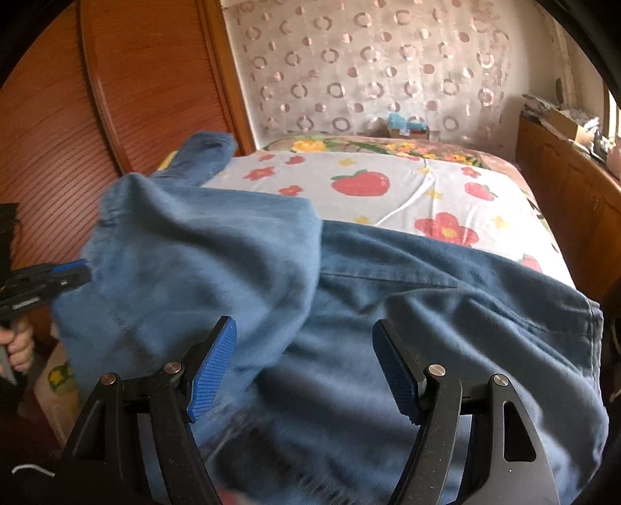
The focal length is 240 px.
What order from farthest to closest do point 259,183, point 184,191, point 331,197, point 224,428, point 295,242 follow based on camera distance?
point 259,183
point 331,197
point 184,191
point 295,242
point 224,428

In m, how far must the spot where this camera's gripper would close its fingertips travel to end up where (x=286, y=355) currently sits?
0.027

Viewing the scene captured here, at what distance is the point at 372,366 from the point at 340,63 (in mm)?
2057

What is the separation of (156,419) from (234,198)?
0.637 ft

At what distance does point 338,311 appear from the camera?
6.14 inches

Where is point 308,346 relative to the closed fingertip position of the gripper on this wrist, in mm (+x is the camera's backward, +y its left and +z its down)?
(-9, -2, 18)

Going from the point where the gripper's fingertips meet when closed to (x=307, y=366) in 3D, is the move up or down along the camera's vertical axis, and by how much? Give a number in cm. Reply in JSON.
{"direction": "down", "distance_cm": 2.7}

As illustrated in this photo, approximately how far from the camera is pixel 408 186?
27.1 cm

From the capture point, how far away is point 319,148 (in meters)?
1.180

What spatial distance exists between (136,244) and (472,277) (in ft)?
0.994

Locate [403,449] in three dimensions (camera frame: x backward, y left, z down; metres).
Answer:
(-0.077, -0.047, 0.090)

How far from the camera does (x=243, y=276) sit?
0.151 m

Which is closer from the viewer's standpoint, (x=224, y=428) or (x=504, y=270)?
(x=224, y=428)

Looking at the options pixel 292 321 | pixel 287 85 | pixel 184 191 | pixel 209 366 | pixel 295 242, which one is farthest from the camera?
pixel 287 85

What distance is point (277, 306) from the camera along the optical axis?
14.3 cm

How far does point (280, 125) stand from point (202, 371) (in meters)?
2.302

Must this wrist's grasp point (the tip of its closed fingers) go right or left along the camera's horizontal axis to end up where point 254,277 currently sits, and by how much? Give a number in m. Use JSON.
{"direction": "left", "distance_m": 0.033}

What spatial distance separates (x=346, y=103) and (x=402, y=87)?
0.488 m

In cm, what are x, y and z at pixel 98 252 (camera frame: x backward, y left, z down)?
(-19.8, 23.6, -0.5)

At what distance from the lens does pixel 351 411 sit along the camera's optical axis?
10.0cm

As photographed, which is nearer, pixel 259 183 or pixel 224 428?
pixel 224 428

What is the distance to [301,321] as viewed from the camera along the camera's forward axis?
0.143 metres

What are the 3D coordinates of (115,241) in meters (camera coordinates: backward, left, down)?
(-0.205, 0.209, -0.018)

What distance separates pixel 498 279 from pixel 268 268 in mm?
178

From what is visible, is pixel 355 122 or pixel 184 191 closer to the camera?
pixel 184 191

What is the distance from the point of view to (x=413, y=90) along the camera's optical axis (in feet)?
4.482

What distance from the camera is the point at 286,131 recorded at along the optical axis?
6.594 ft
